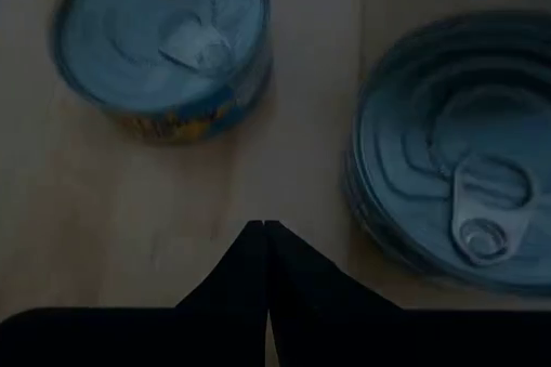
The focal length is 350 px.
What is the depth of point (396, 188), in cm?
10.5
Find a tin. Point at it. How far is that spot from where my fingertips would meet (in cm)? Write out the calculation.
Where the fingertips would meet: pixel (261, 234), depth ≈ 10.9 cm
Tin: pixel (160, 38), depth ≈ 12.9 cm
Forward = object depth - fingertip depth = 12.9 - 10.9 = 2.0 cm
Right of the fingertips ≈ -3.5 cm
Down from the fingertips ≈ -6.9 cm
Total distance = √(forward² + right² + down²) = √(2.0² + (-3.5)² + (-6.9)²) = 8.0 cm
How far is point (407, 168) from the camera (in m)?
0.107
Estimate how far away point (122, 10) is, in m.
0.135
